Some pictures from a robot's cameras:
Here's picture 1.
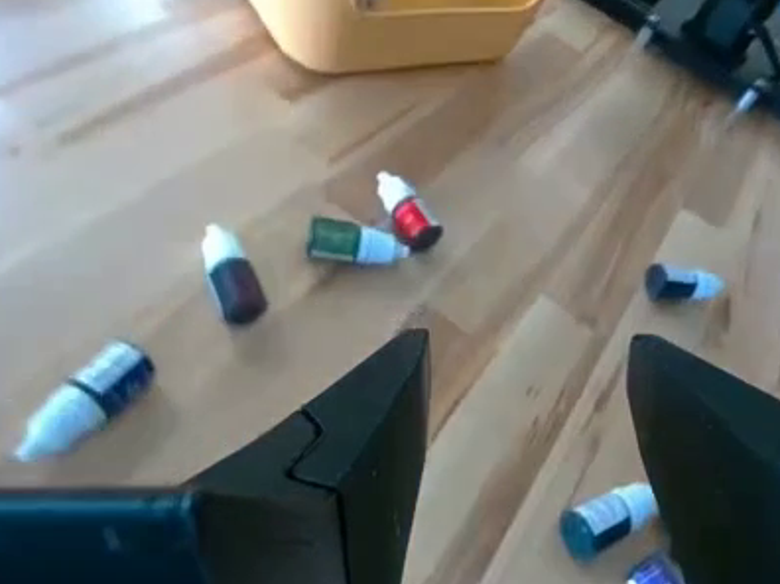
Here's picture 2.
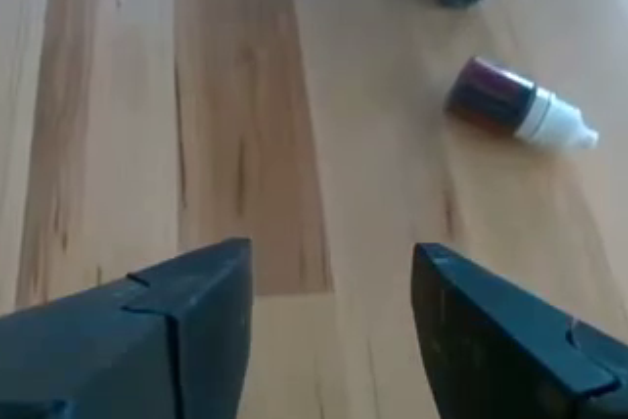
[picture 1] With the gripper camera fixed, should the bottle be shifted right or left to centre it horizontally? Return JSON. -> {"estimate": "right"}
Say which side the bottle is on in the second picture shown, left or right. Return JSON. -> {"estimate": "right"}
